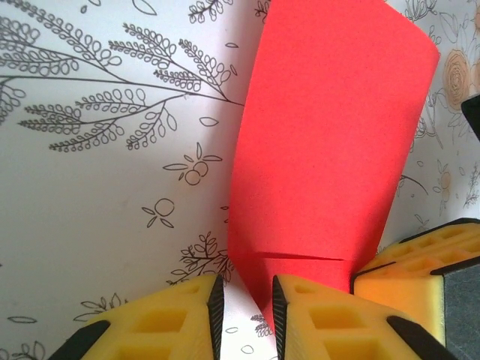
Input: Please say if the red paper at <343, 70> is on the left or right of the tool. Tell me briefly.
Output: Hmm, right.
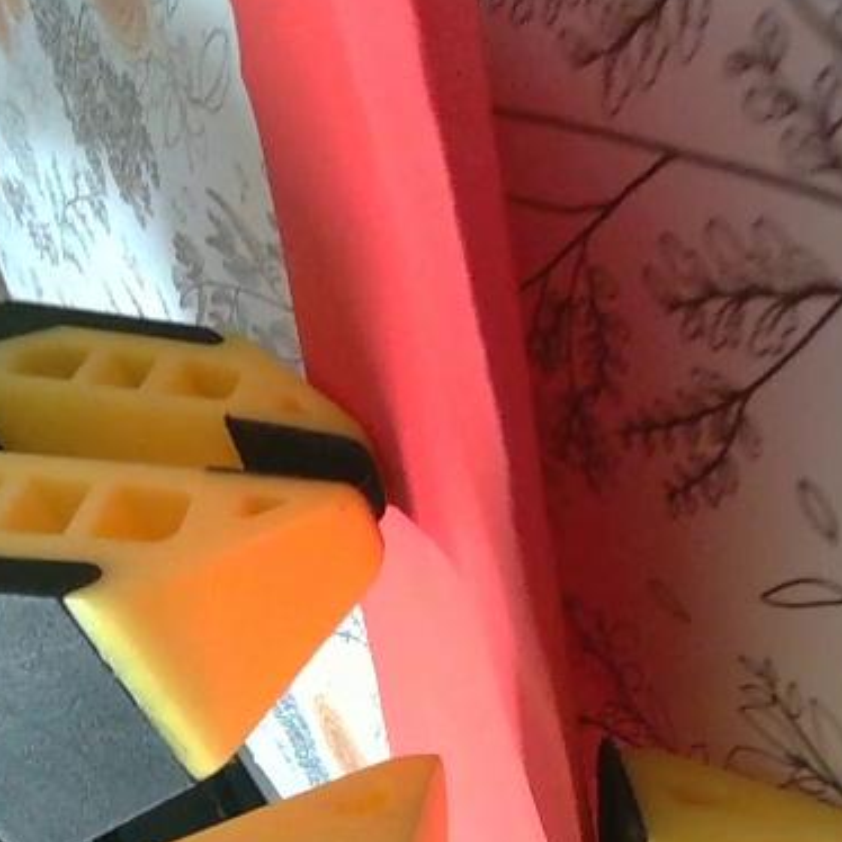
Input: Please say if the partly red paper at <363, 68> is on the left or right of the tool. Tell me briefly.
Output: Hmm, left.
